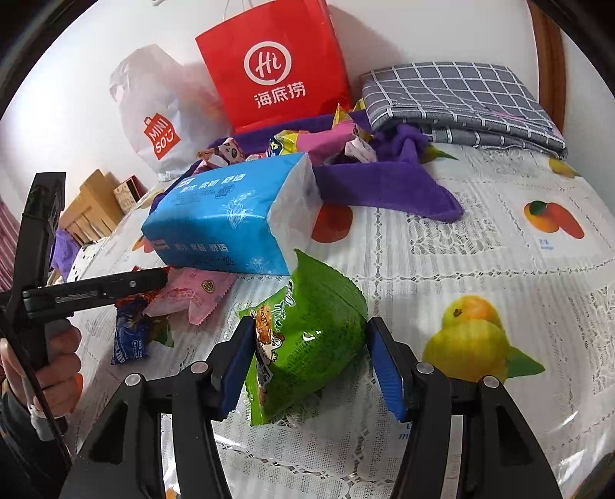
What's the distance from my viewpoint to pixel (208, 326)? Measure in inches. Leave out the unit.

6.2

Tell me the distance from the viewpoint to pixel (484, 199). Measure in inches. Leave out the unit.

6.8

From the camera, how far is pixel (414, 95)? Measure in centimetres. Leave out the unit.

26.7

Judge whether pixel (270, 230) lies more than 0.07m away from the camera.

yep

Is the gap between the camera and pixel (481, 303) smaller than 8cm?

nope

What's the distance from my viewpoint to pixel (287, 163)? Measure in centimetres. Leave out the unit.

16.7

